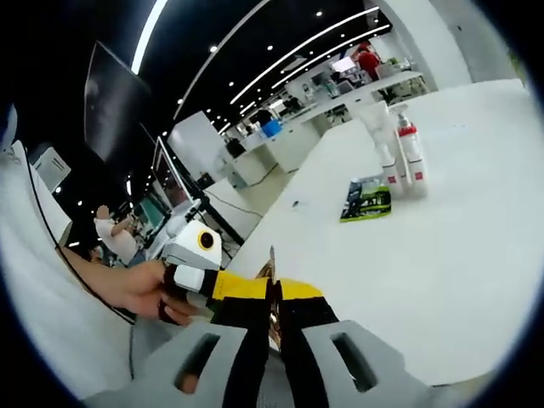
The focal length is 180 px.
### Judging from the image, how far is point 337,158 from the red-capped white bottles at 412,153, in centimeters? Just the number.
42.5

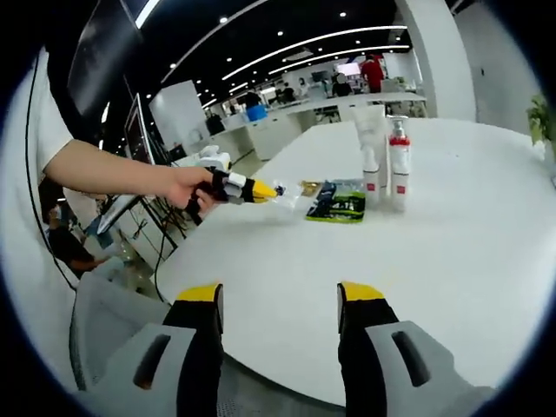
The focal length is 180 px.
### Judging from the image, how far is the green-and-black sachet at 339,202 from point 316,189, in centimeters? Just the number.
8.9

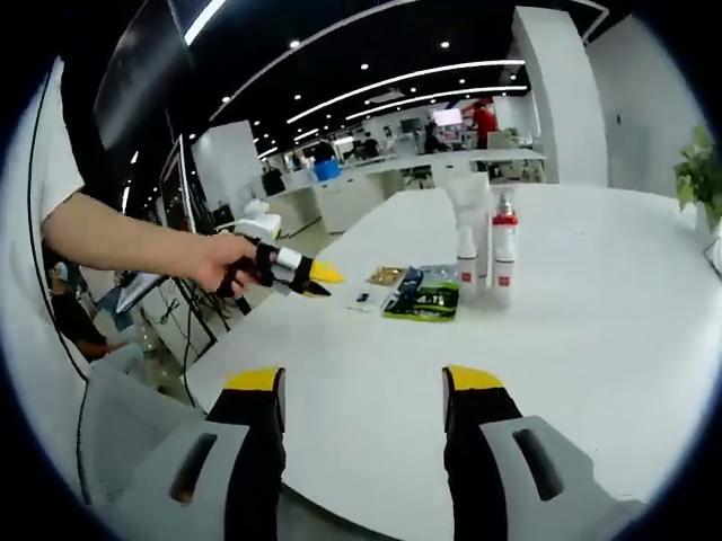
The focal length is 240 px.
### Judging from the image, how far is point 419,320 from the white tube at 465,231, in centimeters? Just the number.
14.5

